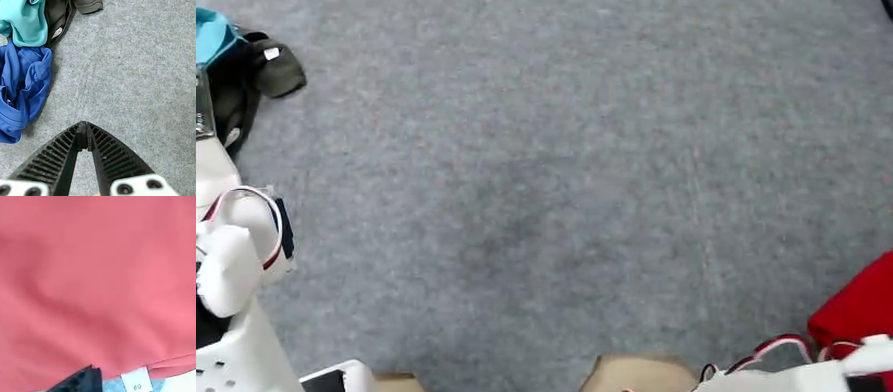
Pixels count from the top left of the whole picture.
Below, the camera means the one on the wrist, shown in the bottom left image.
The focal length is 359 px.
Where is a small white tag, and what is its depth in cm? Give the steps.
Location: (135, 381)
Endpoints: (124, 387), (149, 378)
Span in pixels = √((149 - 124)² + (387 - 378)²) = 27 px
Actual span ≈ 1.8 cm
Depth = focal length × actual span / span in pixels = 359 × 1.8 / 27 = 23.9 cm
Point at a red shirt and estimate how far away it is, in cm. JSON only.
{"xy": [89, 244], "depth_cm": 21.0}
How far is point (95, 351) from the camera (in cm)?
22.2
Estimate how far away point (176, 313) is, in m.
0.219
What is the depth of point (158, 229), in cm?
20.9
